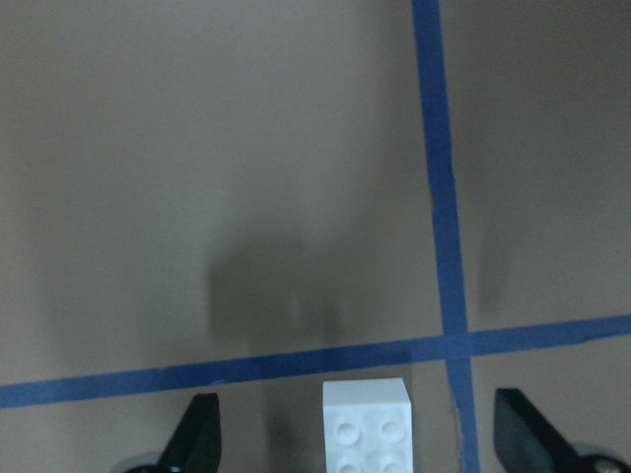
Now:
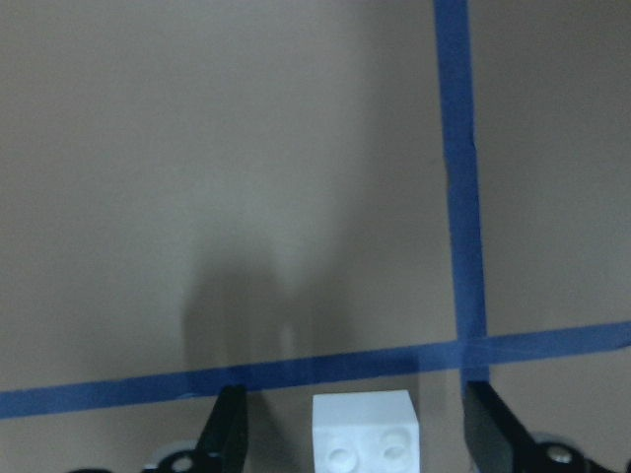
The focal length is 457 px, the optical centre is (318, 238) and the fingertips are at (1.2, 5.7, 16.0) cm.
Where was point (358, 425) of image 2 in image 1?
[360, 406]
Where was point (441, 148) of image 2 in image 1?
[426, 177]
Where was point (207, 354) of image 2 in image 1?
[233, 346]
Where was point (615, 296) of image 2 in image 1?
[574, 298]
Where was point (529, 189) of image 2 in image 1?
[499, 210]
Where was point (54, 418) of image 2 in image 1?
[104, 402]
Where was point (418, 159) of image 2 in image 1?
[408, 185]
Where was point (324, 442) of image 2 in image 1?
[333, 420]
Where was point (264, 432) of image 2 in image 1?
[283, 413]
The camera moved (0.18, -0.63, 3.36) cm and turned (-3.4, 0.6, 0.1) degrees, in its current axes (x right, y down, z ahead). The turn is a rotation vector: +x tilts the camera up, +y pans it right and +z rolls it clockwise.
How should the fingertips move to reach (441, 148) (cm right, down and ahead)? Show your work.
Match in image 1: (426, 177)
Lens distortion: small
Corrected for the turn = (426, 177) rotated by (3.4, -0.6, -0.1) degrees = (422, 149)
Disparity in x = 422 − 441 = -19 px
Pixels from centre = 422 − 318 = 104 px
Depth = (focal length × move right − pixels from centre × move ahead) / disparity = (457 × 0.18 − 104 × 3.36) / (-19) = (82.26 − 349.44) / (-19) = -267.18 / (-19) = 14.1 cm
Right of the camera = (x − centre x) × depth / focal length = (441 − 318) × 14.1 / 457 = 3.8 cm
Down from the camera = (y − centre y) × depth / focal length = (148 − 238) × 14.1 / 457 = -2.8 cm
Offset = (right, down, depth) − fingertips = (3.8, -2.8, 14.1) − (1.2, 5.7, 16.0) = (2.6, -8.5, -1.9) cm
Between the fingers? no
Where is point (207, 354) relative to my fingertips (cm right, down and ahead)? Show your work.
Match in image 1: (233, 346)
Lens distortion: small
Corrected for the turn = (233, 346) rotated by (3.4, -0.6, -0.1) degrees = (229, 318)
Disparity in y = 318 − 354 = -36 px
Pixels from centre = 318 − 238 = 80 px
Depth = (focal length × move down − pixels from centre × move ahead) / disparity = (457 × (-0.63) − 80 × 3.36) / (-36) = (-287.91 − 268.8) / (-36) = -556.71 / (-36) = 15.5 cm
Right of the camera = (x − centre x) × depth / focal length = (207 − 318) × 15.5 / 457 = -3.8 cm
Down from the camera = (y − centre y) × depth / focal length = (354 − 238) × 15.5 / 457 = 3.9 cm
Offset = (right, down, depth) − fingertips = (-3.8, 3.9, 15.5) − (1.2, 5.7, 16.0) = (-5.0, -1.8, -0.5) cm
Between the fingers? no
